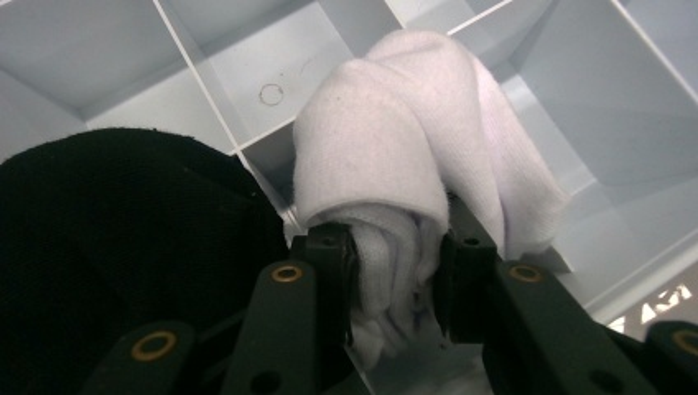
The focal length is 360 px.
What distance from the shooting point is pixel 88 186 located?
83 millimetres

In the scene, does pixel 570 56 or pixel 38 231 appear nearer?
pixel 38 231

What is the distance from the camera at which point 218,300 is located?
0.281ft

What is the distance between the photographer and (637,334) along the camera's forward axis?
0.142 metres

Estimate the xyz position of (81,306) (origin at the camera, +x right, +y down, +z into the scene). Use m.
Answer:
(-0.060, 0.025, 0.079)

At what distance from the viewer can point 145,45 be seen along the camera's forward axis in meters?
0.145

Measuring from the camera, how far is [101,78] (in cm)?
14.8

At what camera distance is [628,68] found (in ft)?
0.380

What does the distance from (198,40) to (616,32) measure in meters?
0.160

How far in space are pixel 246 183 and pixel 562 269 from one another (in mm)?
85

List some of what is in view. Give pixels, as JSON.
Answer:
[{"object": "rolled white sock", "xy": [412, 157]}]

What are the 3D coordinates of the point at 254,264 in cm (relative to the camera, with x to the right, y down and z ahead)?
(-2.4, 1.7, 8.9)

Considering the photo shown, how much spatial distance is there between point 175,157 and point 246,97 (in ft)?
0.269

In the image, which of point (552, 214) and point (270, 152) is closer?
point (552, 214)

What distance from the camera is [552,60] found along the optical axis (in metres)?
0.142

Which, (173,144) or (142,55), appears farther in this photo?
(142,55)

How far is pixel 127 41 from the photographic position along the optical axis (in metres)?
0.140
